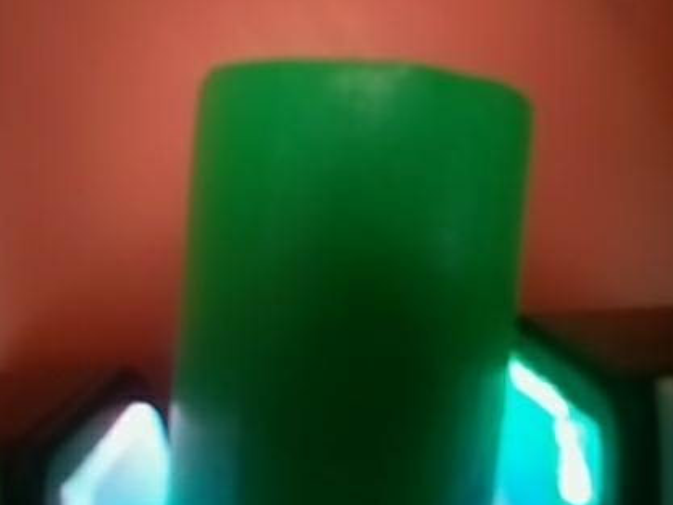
> I need the actual distance from pixel column 29, row 150 to pixel column 96, row 341, not the on-screen one. Give it in centimetres.
3.7
> Where along the depth axis is pixel column 310, row 29, counting from the camera? Give it in centimetres.
9.1
> How far does the camera sit from pixel column 96, row 341? Give it in centimetres.
9.7
> From the camera, how far is pixel column 620, row 50? Give it in centimetres.
9.4
> Find the real distance, not the image one, between pixel column 517, row 7 and pixel column 620, row 50. Give it in centimetres.
2.1
> Guess how far pixel column 517, row 7 is from the lens. Give it in centimetres.
9.3
